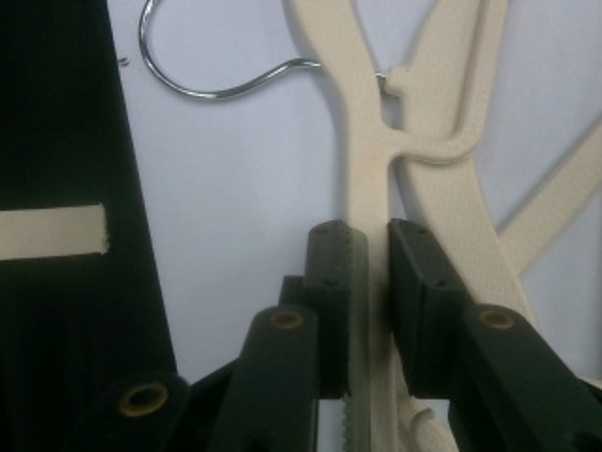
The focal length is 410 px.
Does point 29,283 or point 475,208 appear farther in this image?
point 29,283

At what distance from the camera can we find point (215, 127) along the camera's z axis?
121 millimetres

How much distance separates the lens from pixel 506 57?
0.390 ft

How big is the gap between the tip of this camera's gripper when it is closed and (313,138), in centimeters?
3.5

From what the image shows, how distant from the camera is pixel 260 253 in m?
0.11

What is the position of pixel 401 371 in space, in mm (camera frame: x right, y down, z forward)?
(22, 31, 87)

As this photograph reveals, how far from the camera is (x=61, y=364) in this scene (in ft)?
0.61

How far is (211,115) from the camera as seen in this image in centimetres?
12.2

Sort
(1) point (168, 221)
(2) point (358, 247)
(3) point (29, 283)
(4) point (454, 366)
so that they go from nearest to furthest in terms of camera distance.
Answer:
(4) point (454, 366)
(2) point (358, 247)
(1) point (168, 221)
(3) point (29, 283)

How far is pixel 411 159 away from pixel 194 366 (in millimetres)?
76

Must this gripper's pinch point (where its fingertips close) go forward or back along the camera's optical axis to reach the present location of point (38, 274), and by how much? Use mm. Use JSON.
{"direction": "forward", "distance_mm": 80}

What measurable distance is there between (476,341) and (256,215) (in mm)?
70

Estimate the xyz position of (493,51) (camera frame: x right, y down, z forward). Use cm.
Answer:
(5.7, -5.2, 11.7)

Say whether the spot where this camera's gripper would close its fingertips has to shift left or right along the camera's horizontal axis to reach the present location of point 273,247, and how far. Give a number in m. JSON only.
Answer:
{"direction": "left", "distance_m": 0.024}

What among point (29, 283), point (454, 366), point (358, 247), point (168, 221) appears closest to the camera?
point (454, 366)

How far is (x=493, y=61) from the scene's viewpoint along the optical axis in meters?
0.12

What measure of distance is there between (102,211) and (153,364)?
7.4 centimetres

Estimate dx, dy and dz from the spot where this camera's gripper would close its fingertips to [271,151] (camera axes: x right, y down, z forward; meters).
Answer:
(-0.025, -0.028, 0.007)

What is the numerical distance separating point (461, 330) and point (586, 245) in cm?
6.7

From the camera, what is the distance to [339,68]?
0.345 feet

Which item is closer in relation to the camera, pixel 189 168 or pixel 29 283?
pixel 189 168

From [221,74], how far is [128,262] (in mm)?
110

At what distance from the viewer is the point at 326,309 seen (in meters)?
0.07

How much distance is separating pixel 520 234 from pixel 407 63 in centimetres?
5.9

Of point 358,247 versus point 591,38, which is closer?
point 358,247

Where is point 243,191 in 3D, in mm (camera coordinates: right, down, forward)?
(-16, -10, 117)

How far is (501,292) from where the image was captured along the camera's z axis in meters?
0.10
